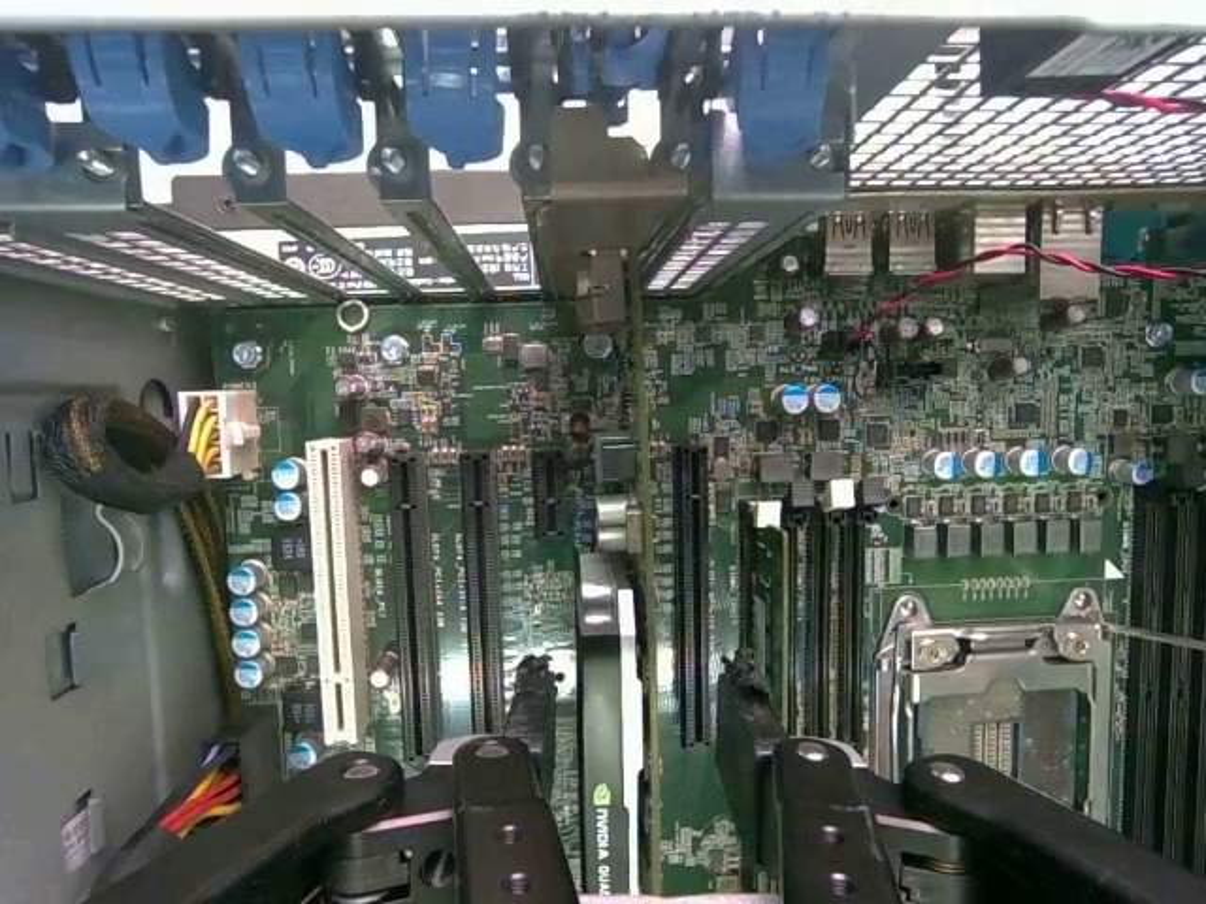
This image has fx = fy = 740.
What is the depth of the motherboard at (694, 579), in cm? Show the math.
Actual size ≈ 27.1 cm
Opposite edges: (239, 615), (1133, 546)
Size in pixels = √((1133 − 239)² + (615 − 546)²) = 897 px
Distance = focal length × actual size ÷ size in pixels = 740 × 27.1 ÷ 897 = 22.4 cm
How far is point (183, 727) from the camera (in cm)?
20.2
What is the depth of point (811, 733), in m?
0.226
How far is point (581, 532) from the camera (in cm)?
22.0
